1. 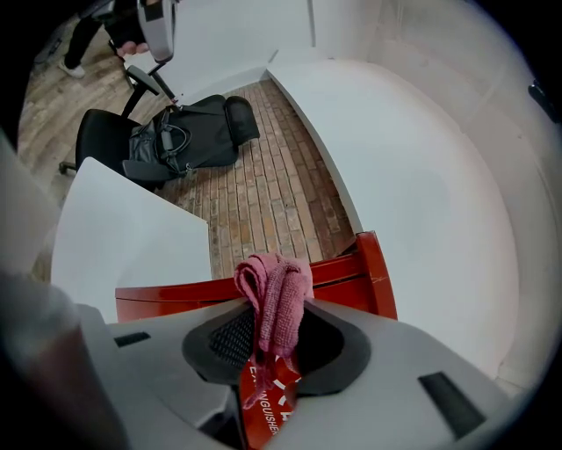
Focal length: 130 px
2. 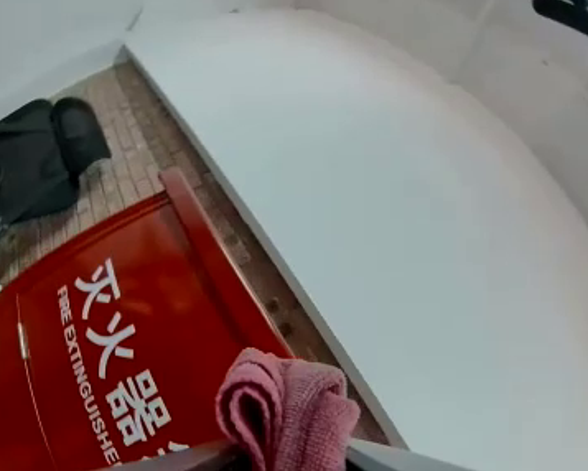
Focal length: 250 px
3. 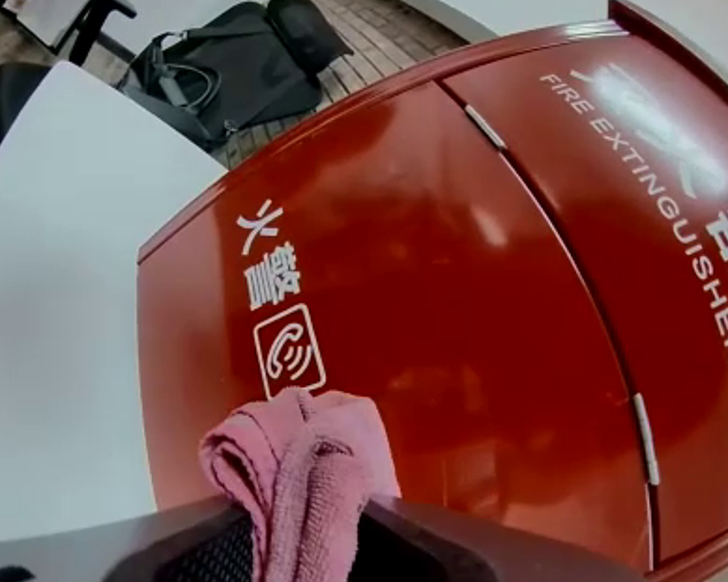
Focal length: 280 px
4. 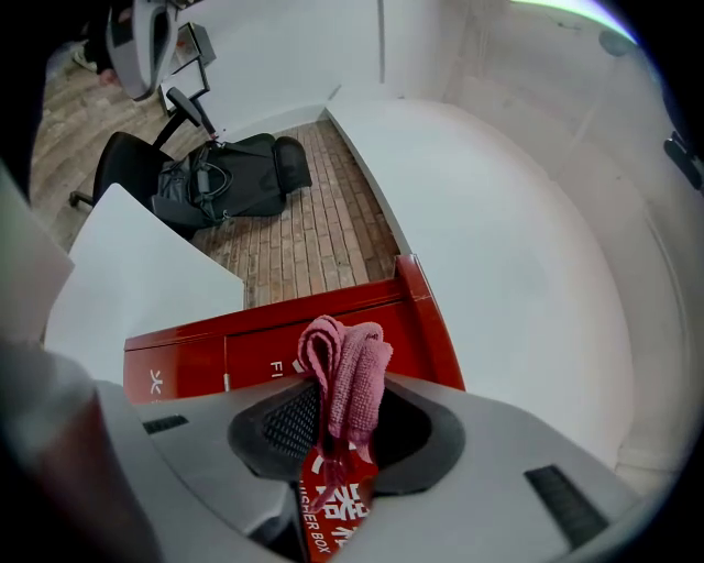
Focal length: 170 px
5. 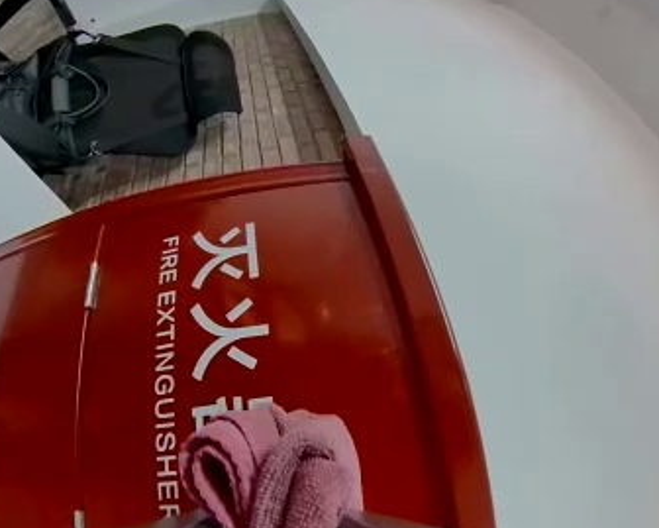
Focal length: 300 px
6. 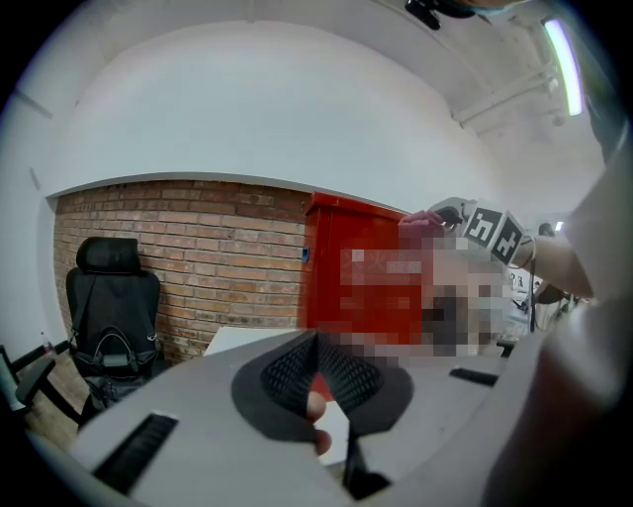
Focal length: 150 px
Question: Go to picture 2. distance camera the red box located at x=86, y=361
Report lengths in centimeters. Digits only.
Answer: 14.8

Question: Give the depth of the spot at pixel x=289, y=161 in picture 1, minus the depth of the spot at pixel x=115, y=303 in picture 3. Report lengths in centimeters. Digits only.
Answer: 51.3

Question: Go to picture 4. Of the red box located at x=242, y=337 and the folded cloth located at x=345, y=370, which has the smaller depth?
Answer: folded cloth

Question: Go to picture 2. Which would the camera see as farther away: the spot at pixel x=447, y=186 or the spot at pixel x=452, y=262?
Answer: spot at pixel x=447, y=186

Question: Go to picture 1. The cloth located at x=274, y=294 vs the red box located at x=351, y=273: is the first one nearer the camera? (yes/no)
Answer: yes

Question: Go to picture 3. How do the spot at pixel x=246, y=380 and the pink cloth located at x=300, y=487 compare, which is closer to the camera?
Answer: pink cloth located at x=300, y=487

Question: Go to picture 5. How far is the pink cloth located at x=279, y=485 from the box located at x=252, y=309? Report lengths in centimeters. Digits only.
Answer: 10.6

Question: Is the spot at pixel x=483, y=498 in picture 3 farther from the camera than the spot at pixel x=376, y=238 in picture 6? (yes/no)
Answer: no

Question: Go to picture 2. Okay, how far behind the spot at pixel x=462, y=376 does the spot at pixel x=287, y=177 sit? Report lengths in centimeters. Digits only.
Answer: 28.7

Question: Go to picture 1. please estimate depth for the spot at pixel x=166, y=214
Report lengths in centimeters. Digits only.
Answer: 42.9

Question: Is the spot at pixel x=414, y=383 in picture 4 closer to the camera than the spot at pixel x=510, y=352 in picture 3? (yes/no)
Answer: yes

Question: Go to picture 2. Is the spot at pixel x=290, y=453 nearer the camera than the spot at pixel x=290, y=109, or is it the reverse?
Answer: spot at pixel x=290, y=453

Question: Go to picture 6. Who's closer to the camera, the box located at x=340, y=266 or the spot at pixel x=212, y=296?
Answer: box located at x=340, y=266

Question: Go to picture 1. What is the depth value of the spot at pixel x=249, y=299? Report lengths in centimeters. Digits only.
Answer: 9.1

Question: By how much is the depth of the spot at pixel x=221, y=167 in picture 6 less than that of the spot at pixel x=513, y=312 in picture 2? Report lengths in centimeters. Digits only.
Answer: 7.9

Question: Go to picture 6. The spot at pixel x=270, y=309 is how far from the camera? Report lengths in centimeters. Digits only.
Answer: 70.4

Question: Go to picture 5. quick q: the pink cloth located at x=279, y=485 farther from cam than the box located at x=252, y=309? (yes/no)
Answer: no

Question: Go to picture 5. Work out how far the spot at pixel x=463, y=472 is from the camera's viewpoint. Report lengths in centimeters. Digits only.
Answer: 11.0

